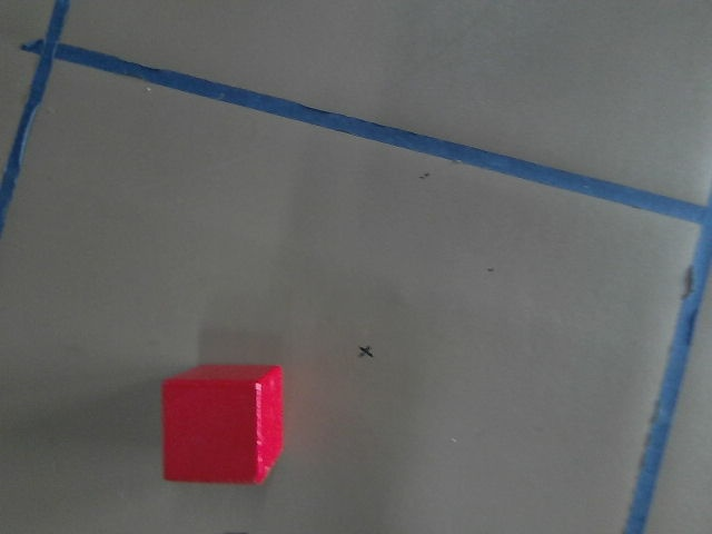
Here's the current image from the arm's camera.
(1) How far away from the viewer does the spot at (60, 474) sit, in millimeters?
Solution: 304 millimetres
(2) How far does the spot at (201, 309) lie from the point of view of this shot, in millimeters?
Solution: 303 millimetres
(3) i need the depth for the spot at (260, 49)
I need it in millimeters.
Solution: 306 millimetres
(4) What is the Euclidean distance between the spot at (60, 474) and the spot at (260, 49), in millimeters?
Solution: 279 millimetres
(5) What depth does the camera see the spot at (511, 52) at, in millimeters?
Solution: 297 millimetres
